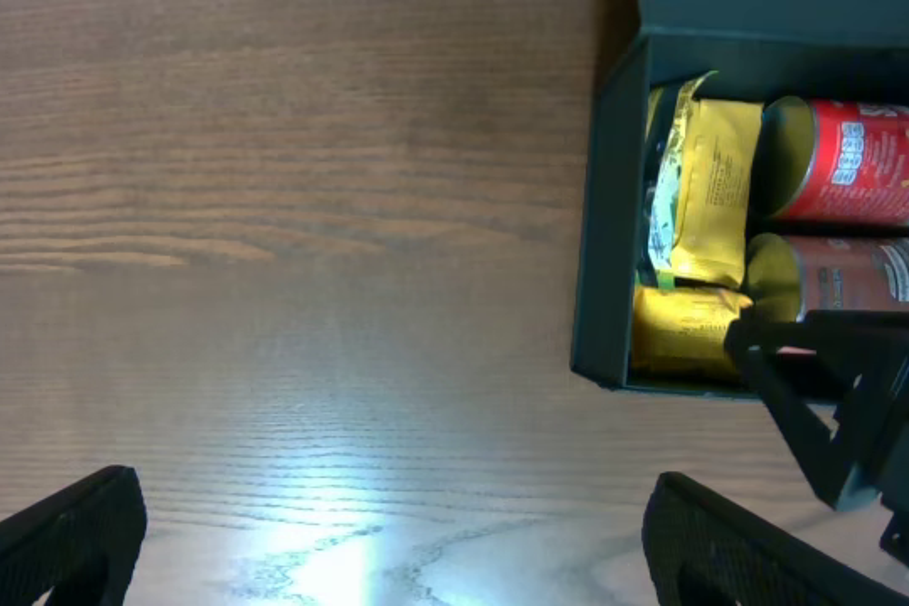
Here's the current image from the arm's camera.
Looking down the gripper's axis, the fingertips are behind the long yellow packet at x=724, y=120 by 0.260 m.
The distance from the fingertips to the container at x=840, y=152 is 0.314 m.
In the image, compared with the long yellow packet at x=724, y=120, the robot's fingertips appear lower.
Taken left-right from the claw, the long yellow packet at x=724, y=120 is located 0.195 m to the right.
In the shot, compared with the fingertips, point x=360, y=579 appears lower.
